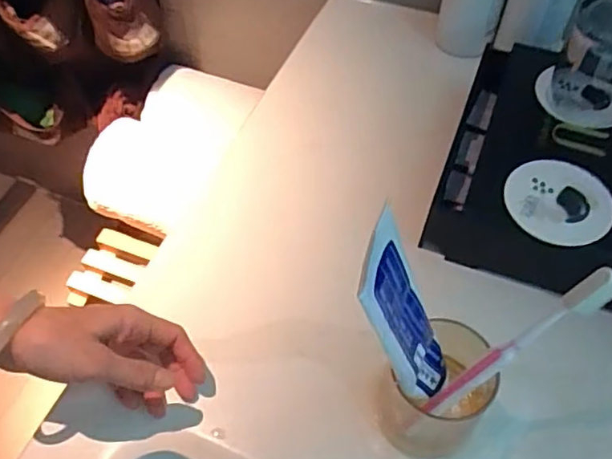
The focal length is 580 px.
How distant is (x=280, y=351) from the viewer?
1.589 feet

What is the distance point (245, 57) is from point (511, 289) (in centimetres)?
61.0

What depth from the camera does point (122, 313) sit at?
1.345ft

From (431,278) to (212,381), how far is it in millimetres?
219

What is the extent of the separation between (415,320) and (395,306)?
3.5 cm

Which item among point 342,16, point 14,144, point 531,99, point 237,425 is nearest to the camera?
point 237,425

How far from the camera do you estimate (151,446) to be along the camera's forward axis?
17.16 inches

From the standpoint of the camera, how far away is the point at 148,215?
879 millimetres

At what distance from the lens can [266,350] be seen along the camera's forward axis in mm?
485

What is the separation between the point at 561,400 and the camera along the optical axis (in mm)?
455

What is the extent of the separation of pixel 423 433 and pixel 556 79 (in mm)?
344

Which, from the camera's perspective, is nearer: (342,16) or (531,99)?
(531,99)

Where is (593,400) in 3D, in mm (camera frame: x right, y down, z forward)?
(222, 132, 454)

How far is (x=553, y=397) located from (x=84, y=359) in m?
0.349

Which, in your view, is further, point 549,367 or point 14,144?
point 14,144

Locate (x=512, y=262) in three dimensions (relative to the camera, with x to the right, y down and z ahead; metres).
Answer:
(0.177, 0.029, 0.506)

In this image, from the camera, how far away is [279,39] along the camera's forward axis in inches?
35.71

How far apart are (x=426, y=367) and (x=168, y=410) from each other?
0.660 feet

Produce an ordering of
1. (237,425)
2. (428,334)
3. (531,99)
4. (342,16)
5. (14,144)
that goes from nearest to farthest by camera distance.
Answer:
(428,334) < (237,425) < (531,99) < (342,16) < (14,144)

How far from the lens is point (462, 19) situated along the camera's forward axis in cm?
64.2

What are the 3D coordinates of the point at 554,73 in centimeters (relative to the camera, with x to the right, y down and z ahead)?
(23.1, -14.5, 54.8)

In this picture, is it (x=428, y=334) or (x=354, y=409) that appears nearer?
(x=428, y=334)

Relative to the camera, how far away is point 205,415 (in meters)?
0.451
